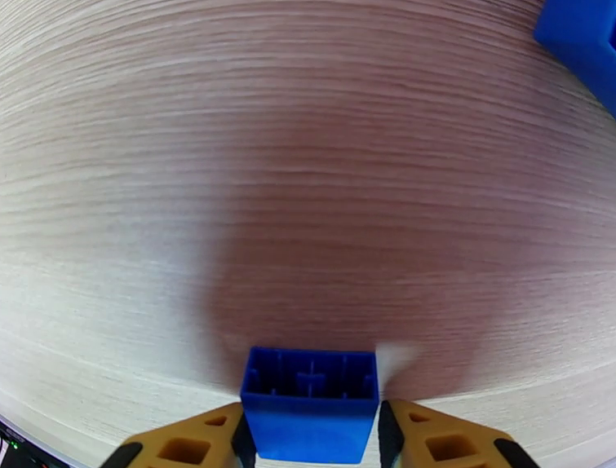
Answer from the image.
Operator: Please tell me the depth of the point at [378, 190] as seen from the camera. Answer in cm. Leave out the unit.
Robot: 5.9
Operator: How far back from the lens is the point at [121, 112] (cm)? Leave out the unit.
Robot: 5.5
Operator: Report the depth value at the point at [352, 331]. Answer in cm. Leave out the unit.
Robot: 7.7
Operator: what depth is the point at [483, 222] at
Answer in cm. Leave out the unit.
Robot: 6.0
